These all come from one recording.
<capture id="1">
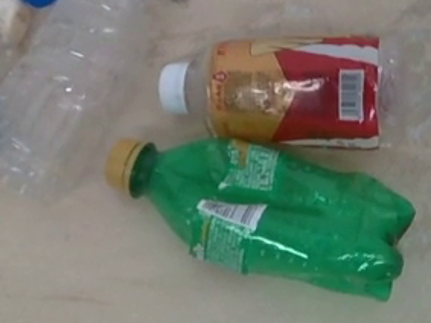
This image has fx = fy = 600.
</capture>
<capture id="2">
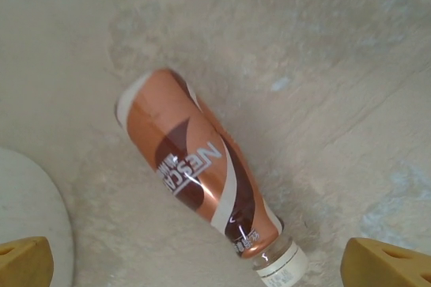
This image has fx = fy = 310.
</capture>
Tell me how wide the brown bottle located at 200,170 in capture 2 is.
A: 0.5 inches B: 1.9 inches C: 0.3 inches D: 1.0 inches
B
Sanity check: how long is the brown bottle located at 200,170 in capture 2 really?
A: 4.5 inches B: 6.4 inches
B
